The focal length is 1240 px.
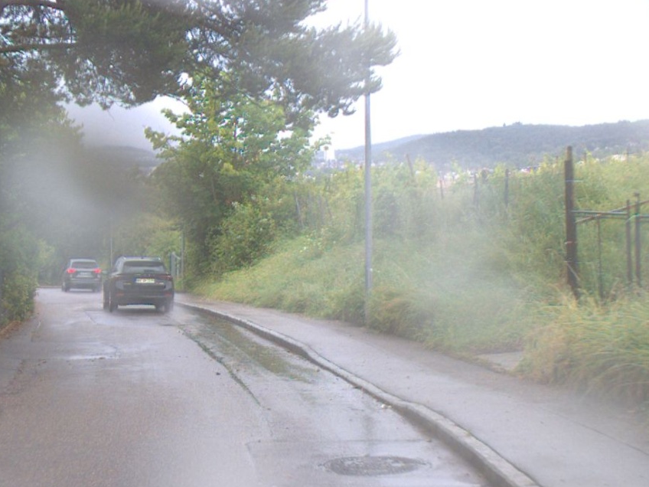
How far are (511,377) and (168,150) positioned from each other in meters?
30.7

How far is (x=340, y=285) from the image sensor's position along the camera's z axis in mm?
27934

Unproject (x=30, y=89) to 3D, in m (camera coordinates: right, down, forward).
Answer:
(-5.16, -2.57, 21.41)

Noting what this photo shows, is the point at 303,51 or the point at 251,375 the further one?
the point at 303,51

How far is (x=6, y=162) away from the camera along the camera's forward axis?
20634 millimetres

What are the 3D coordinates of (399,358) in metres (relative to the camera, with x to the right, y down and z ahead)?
(0.98, 1.46, 16.49)

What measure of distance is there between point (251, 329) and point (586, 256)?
8.99 meters

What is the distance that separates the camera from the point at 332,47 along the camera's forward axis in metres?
17.8

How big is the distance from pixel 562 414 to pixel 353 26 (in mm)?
8735

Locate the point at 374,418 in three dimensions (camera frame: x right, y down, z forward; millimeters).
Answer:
(446, 1487, 11110)

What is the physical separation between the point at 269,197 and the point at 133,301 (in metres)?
11.7

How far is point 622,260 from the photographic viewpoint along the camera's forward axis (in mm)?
18182

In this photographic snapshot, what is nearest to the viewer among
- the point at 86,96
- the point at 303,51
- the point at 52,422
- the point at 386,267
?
the point at 52,422

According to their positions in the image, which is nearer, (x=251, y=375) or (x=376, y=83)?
(x=251, y=375)

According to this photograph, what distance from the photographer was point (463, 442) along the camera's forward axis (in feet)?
30.1

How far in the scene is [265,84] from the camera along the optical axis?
17184mm

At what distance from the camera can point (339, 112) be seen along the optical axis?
60.7ft

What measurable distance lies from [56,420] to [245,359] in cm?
762

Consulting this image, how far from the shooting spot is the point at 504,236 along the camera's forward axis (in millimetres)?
20359

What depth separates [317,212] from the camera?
39764 mm

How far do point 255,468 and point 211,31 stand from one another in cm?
1056

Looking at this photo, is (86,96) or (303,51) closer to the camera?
(303,51)

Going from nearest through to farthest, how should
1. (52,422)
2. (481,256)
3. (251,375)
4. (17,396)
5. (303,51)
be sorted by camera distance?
(52,422) → (17,396) → (251,375) → (303,51) → (481,256)
